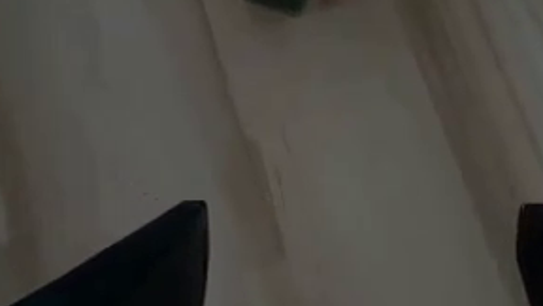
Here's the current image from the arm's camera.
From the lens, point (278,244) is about 14 in away.
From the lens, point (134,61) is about 15 in away.
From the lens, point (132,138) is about 14 in away.
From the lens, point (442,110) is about 14 in away.
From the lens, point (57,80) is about 15 in away.
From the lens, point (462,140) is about 14 in away.
